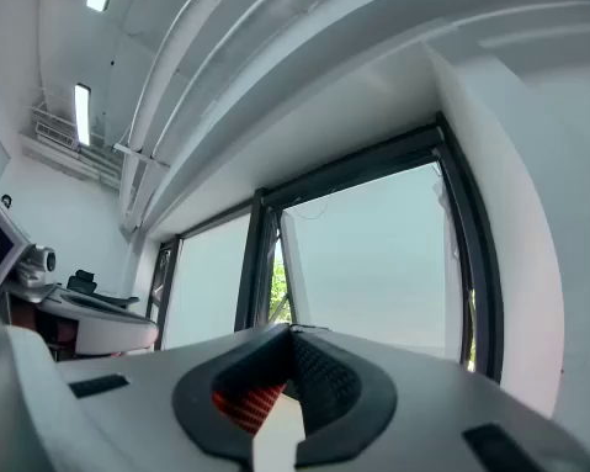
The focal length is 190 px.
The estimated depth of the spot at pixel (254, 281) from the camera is 0.867 m.
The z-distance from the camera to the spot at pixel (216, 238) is 1.583 m.
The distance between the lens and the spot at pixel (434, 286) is 0.587 m.
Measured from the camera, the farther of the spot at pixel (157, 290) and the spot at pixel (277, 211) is the spot at pixel (157, 290).
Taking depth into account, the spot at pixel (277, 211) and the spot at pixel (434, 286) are 0.774 m apart.
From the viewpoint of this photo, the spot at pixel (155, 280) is 2.517 m away.
